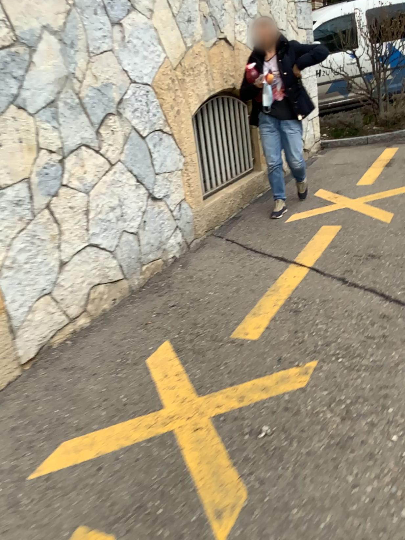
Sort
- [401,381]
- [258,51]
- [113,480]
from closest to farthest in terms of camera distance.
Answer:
[113,480] → [401,381] → [258,51]

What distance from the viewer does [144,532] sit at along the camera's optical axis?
1.59m

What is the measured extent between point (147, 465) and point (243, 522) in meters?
0.44

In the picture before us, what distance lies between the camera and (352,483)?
1.65 metres

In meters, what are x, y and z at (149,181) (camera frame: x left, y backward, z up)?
(0.35, -3.51, 0.59)

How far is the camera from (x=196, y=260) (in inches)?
146

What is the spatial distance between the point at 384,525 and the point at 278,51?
360cm

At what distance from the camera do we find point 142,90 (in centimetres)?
339

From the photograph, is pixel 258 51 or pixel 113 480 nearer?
pixel 113 480

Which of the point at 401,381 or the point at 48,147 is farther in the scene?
the point at 48,147

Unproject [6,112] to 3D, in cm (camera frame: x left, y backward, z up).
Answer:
(92, -243, 74)

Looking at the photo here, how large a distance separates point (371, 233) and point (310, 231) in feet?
1.50

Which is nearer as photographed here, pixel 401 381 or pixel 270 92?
pixel 401 381

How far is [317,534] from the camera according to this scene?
59.0 inches

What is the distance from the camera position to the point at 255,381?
2236 millimetres

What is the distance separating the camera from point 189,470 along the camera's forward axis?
1818 mm

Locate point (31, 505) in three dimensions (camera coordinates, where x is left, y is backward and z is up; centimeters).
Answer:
(58, -176, -80)

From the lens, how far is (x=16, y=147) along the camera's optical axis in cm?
248

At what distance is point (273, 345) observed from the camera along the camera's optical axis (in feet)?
8.22

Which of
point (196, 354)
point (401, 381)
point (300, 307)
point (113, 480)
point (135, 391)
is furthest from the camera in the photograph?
point (300, 307)

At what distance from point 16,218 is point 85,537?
150 cm

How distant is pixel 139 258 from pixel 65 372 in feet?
3.62

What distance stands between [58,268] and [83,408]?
85 centimetres
